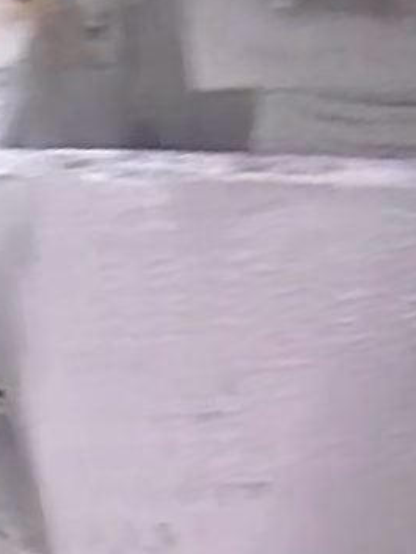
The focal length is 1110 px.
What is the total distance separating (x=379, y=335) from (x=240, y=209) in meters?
0.137

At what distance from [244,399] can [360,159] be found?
218 millimetres

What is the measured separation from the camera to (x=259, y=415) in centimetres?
79.4

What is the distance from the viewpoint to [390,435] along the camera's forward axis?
0.793 m

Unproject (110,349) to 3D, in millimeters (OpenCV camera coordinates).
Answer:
(-66, 49, 745)

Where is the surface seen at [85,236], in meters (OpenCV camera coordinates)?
(-0.074, -0.024, 0.667)

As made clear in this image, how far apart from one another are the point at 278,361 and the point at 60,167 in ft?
0.680

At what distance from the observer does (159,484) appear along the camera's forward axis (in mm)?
878

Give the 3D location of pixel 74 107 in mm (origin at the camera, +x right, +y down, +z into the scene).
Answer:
(-103, -130, 863)

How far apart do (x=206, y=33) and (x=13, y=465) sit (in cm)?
52.5

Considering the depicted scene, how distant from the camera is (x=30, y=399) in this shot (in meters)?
0.802

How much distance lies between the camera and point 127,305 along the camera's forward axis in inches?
27.94

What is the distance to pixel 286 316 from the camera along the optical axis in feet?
2.315

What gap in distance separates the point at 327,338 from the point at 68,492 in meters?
0.287

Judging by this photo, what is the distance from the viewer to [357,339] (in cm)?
72.0

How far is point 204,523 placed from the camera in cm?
91.0

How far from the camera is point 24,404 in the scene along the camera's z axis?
808 mm

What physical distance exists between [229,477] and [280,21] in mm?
411
